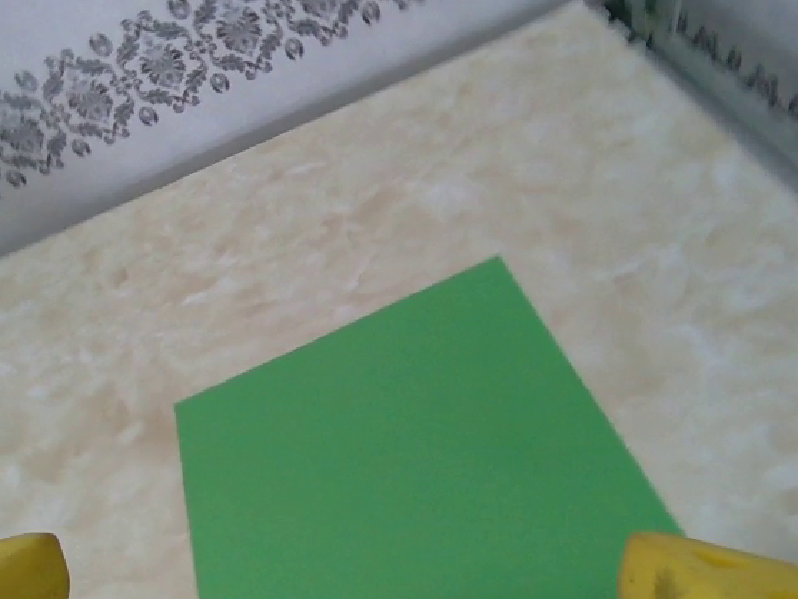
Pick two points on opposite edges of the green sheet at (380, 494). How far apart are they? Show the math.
Physical span ≈ 20.2 cm
Endpoints: (189, 518), (633, 464)
Span in pixels = √((633 - 189)² + (518 - 464)²) = 447 px
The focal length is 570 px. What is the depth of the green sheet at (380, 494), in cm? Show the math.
Depth = focal length × physical span / span in pixels = 570 × 20.2 / 447 = 25.8 cm
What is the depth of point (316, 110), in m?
0.44
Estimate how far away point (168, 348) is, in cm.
34.4
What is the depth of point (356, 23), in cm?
39.6
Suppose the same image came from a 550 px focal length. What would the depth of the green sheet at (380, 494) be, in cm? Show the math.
Depth = focal length × physical span / span in pixels = 550 × 20.2 / 447 = 24.9 cm
